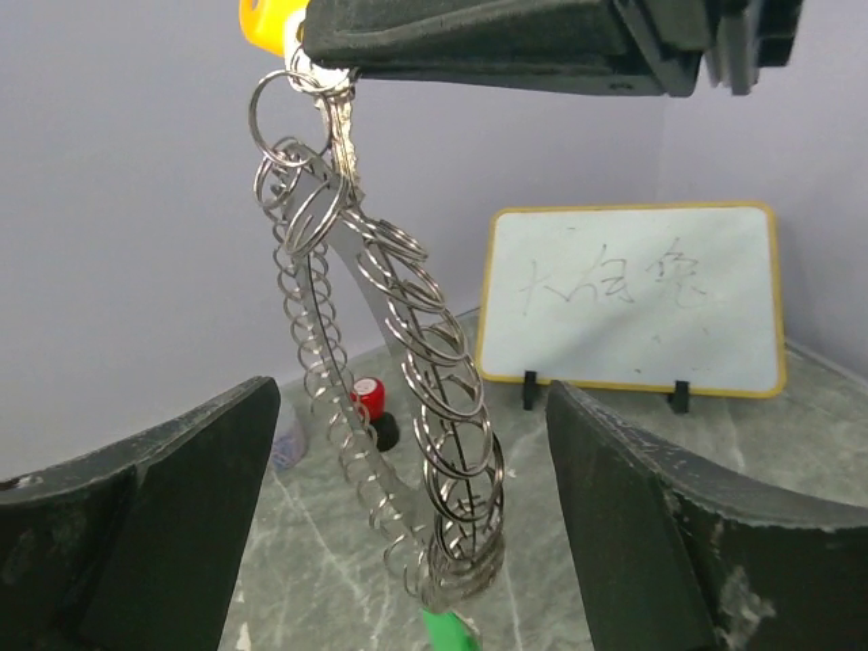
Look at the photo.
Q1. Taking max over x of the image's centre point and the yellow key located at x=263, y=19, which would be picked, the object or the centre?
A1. the centre

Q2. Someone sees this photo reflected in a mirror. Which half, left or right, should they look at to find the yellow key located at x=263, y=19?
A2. right

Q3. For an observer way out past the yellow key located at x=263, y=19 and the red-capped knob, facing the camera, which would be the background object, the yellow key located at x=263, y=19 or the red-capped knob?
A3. the yellow key

